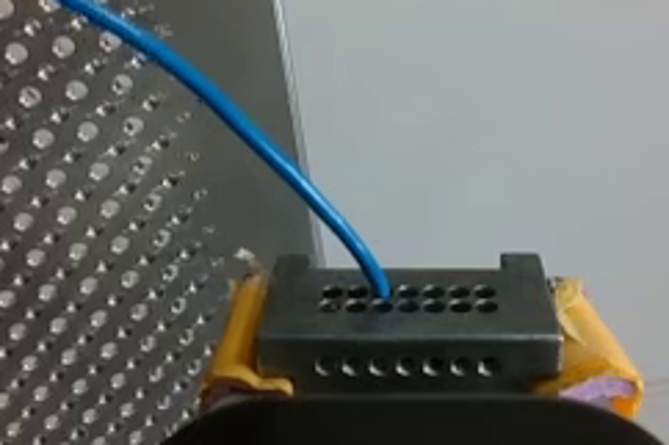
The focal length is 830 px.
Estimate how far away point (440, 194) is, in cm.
110.5
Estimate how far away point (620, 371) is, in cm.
11.4
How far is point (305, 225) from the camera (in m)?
0.419
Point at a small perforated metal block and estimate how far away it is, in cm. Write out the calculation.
Location: (460, 335)
Edge pixels: (261, 323), (557, 323)
Size in pixels = 557 - 261 = 296 px
Actual size ≈ 4.0 cm
Distance from the camera = focal length · actual size / size in pixels = 830 · 4.0 / 296 = 11.2 cm
